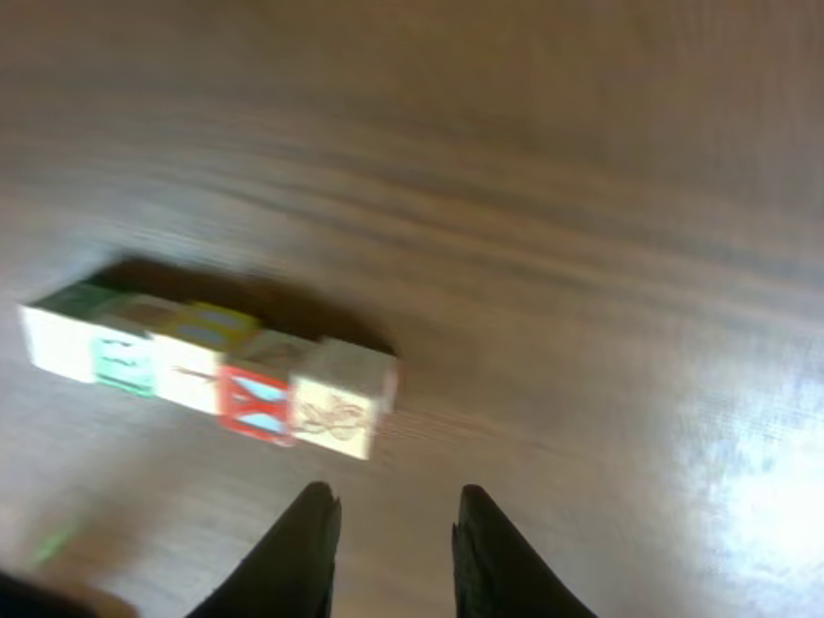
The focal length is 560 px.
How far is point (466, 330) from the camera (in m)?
0.203
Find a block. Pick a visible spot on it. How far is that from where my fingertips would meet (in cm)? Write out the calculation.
Where the fingertips would meet: at (390, 511), depth ≈ 9.5 cm
Block: at (345, 378), depth ≈ 20.0 cm
Ahead = object depth - fingertip depth = 20.0 - 9.5 = 10.5 cm
Right of the fingertips ≈ -1.6 cm
Down from the fingertips ≈ -0.9 cm
Straight-line distance = √(ahead² + right² + down²) = √(10.5² + (-1.6)² + (-0.9)²) = 10.7 cm
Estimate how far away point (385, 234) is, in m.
0.197
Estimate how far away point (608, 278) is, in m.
0.180
